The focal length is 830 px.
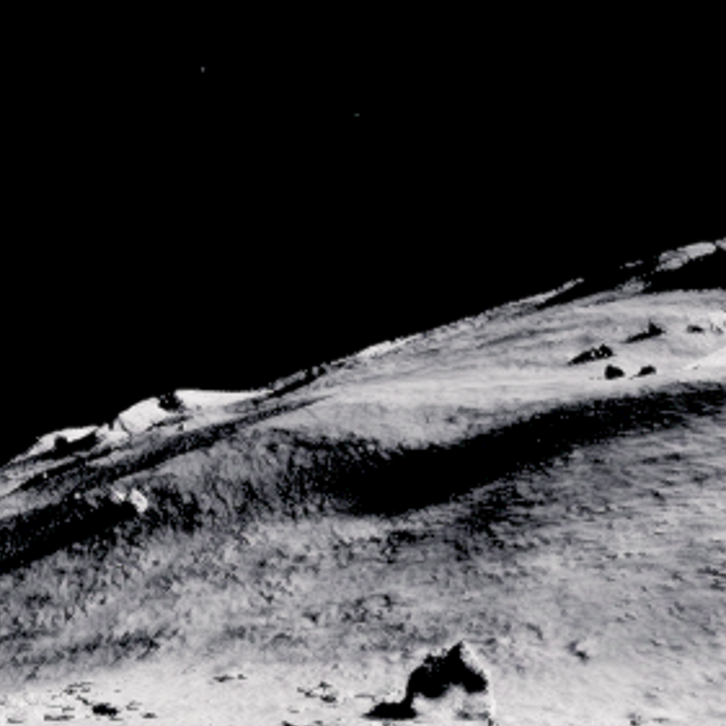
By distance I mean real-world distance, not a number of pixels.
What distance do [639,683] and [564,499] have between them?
3332 cm

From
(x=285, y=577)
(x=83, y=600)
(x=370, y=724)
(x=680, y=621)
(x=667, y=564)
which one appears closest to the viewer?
(x=370, y=724)

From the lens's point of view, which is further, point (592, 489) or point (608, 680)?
point (592, 489)

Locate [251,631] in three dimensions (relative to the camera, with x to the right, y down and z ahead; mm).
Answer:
(-7613, 18690, 60265)

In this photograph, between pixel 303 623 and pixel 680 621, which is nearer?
pixel 680 621

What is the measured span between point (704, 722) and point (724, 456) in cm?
3956

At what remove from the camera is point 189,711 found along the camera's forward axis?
34.8m

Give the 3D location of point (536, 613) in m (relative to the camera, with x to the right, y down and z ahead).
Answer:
(8.55, 12.14, 41.34)

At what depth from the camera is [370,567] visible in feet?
221

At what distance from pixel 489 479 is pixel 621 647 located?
154ft

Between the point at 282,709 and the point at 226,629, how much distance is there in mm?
30232

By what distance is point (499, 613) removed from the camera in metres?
43.3

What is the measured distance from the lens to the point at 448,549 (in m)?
63.5

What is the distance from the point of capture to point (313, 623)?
57181 mm

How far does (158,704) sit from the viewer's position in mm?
38123

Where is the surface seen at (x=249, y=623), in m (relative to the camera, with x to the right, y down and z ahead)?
(-8.09, 18.83, 62.49)

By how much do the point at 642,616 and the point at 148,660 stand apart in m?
36.8

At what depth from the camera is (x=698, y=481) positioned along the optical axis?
185 feet

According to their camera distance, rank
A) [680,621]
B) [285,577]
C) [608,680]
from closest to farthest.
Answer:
[608,680], [680,621], [285,577]

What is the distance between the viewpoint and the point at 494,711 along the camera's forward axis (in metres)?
29.7

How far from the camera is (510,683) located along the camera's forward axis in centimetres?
3362

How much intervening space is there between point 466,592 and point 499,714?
67.3 ft

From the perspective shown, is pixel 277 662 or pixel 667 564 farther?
pixel 277 662
